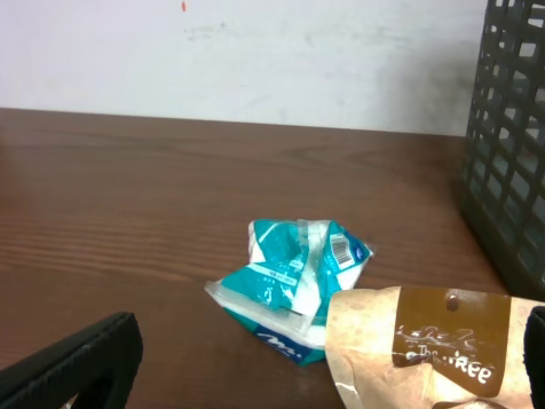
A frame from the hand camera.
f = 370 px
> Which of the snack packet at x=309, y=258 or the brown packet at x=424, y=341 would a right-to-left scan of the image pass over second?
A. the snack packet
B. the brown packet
A
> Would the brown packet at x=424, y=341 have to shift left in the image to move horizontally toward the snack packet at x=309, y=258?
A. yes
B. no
A
